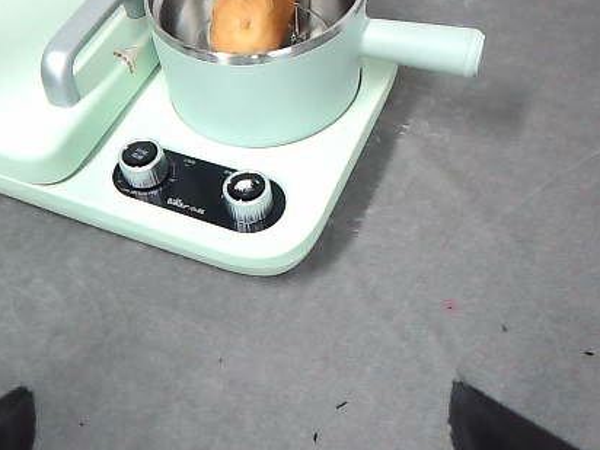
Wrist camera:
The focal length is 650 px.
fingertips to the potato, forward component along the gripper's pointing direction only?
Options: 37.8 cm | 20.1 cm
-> 37.8 cm
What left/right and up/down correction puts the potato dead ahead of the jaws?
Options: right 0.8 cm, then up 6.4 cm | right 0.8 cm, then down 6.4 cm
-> right 0.8 cm, then up 6.4 cm
